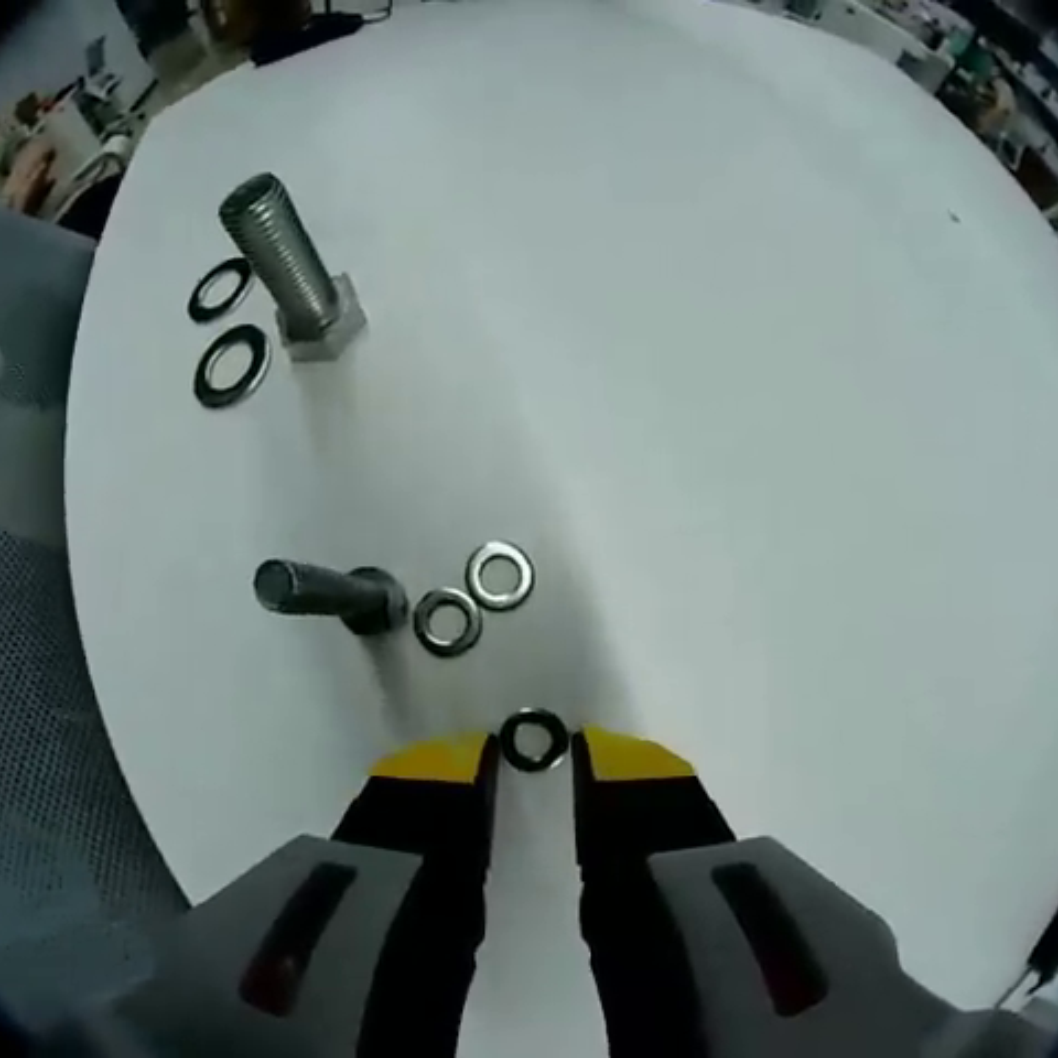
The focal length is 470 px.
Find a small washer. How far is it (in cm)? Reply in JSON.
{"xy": [446, 596], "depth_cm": 12.9}
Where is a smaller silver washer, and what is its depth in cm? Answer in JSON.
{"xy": [494, 552], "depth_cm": 13.2}
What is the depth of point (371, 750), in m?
0.122
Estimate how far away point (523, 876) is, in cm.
11.4
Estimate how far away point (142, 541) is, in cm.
13.4
